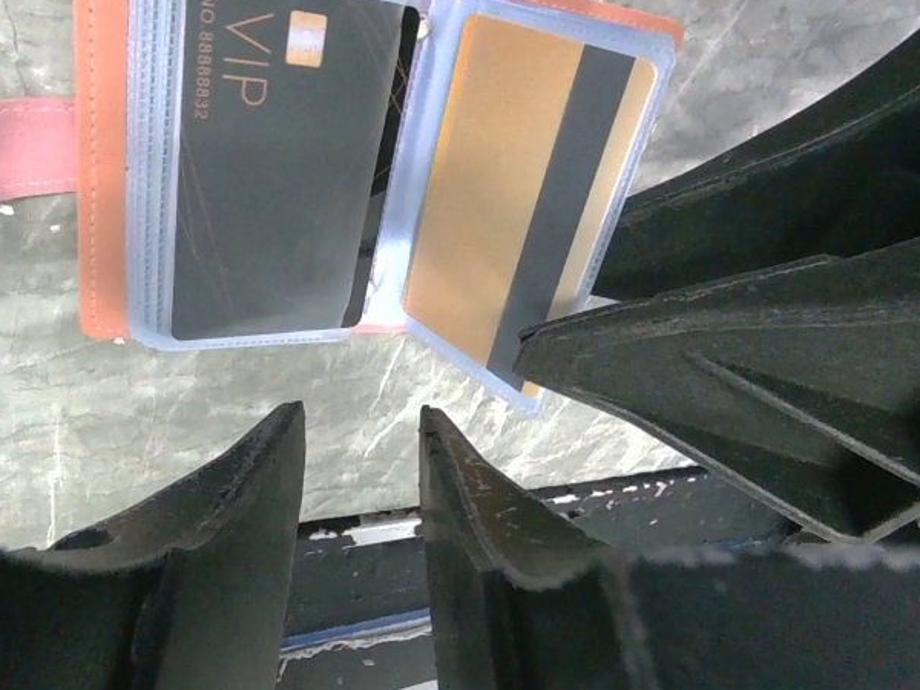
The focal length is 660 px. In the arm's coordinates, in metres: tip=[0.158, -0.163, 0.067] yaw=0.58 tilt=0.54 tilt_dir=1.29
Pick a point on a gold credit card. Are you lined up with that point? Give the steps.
Gold credit card: pixel (491, 198)
Spot straight below the gripper: (301, 328)
Gap right in the image ≈ 0.047 m
Gap up in the image ≈ 0.036 m
Image right, in the arm's axes = (cos(yaw), sin(yaw)) = (cos(0.58), sin(0.58)) = (0.836, 0.548)
Image up, in the arm's axes = (-sin(yaw), cos(yaw)) = (-0.548, 0.836)
Move = gap right * image right + gap up * image up = 0.047 * (0.836, 0.548) + 0.036 * (-0.548, 0.836) = (0.020, 0.056) m
Goal = tip + move = (0.158, -0.163) + (0.020, 0.056) = (0.178, -0.107) m
Length of the move = sqrt(0.020^2 + 0.056^2) = 0.059 m
Lined up (within 0.02 m)? 0.059 >= 0.02, so no
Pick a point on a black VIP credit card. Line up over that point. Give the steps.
Black VIP credit card: pixel (275, 154)
Spot straight below the gripper: (301, 328)
Gap right in the image ≈ -0.005 m
Gap up in the image ≈ 0.050 m
Image right, in the arm's axes = (cos(yaw), sin(yaw)) = (cos(0.58), sin(0.58)) = (0.836, 0.548)
Image up, in the arm's axes = (-sin(yaw), cos(yaw)) = (-0.548, 0.836)
Move = gap right * image right + gap up * image up = -0.005 * (0.836, 0.548) + 0.050 * (-0.548, 0.836) = (-0.032, 0.039) m
Goal = tip + move = (0.158, -0.163) + (-0.032, 0.039) = (0.126, -0.124) m
Length of the move = sqrt((-0.032)^2 + 0.039^2) = 0.050 m
Lined up to begin with (within 0.02 m)? 0.050 >= 0.02, so no
